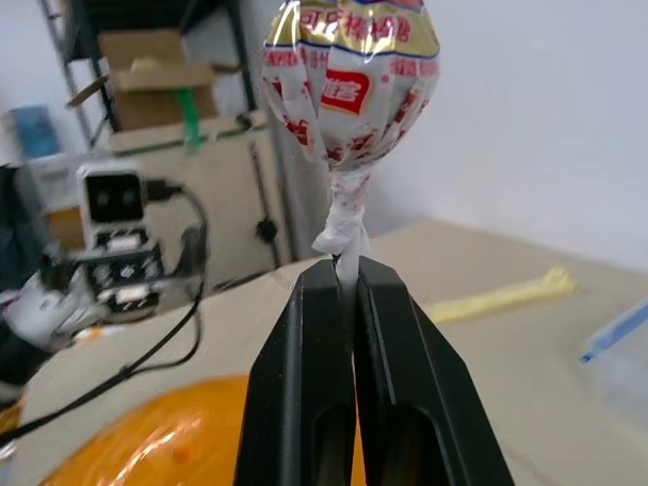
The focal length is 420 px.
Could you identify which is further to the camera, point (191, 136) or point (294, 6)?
point (191, 136)

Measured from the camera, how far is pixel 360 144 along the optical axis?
0.276 ft

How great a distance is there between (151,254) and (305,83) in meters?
0.275

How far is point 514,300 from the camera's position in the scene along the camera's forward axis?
20.88 inches

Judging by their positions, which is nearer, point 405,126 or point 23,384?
point 405,126

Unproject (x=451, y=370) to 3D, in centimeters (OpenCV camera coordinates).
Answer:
(1.9, 1.9, 6.4)

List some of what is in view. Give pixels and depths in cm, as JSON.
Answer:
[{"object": "red-pink wrapped round lollipop", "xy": [353, 58], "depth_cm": 7.6}]

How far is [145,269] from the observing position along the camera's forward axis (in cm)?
31.3

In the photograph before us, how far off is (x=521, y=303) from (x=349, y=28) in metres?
0.529

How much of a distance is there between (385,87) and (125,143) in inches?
36.47

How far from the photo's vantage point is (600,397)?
36.9 centimetres

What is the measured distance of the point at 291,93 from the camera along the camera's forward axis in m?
0.083

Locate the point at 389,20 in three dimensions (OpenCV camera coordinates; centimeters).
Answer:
(1.2, -4.2, 7.9)

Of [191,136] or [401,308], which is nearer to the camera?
[401,308]

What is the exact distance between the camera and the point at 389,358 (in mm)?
64

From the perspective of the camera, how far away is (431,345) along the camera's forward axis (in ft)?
0.219

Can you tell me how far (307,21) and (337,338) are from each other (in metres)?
0.059

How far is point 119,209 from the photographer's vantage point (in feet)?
1.111
